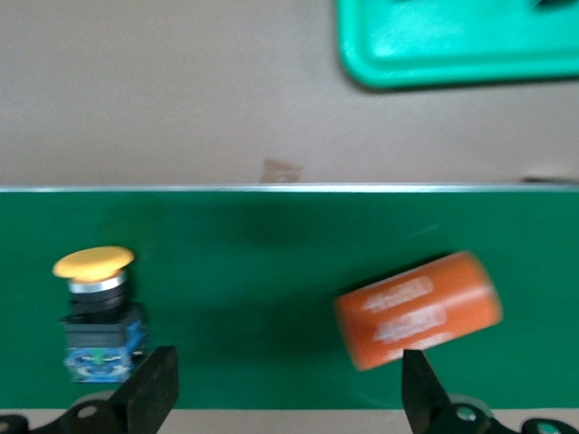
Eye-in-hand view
Q1. Drawing a vertical divider line midway between the yellow-capped button at (94, 265) and the orange cylinder at (440, 301), which side of it is the orange cylinder at (440, 301) on, left or right?
A1. Right

Q2. For the yellow-capped button at (94, 265) to switch to the other side of the gripper, must it move right or left in the camera's view?
A2. Right

Q3. Gust hitting the orange cylinder at (440, 301) on its centre-facing side: would it move right or left in the photo?
A3. Right

